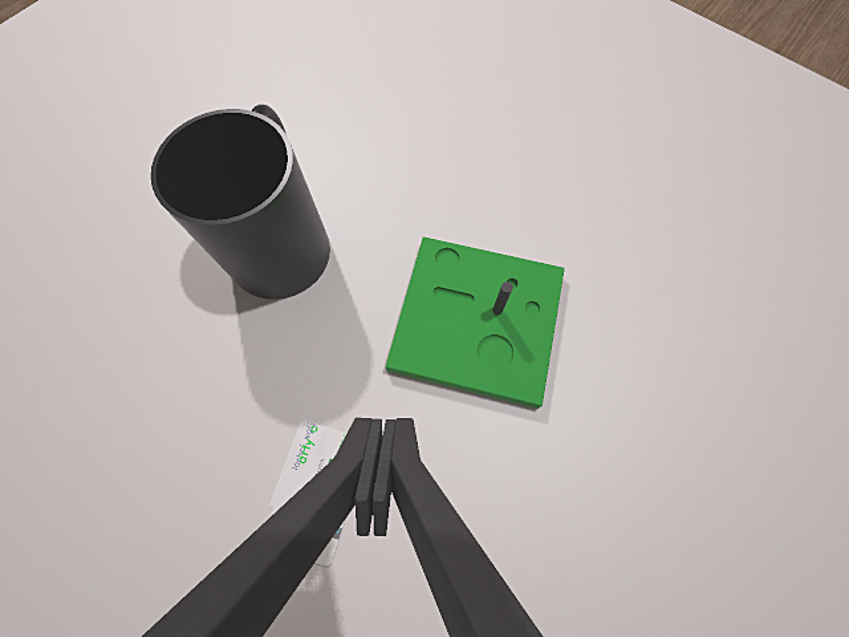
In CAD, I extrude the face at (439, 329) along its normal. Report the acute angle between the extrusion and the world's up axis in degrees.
0 deg.
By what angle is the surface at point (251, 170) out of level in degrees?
90 deg.
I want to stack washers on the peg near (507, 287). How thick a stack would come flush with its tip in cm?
4 cm.
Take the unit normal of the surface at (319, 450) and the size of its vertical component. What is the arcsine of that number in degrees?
90 deg.
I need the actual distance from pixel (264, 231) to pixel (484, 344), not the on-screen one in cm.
17 cm.
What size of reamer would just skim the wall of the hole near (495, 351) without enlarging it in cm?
3 cm.
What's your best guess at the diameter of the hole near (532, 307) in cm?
1 cm.
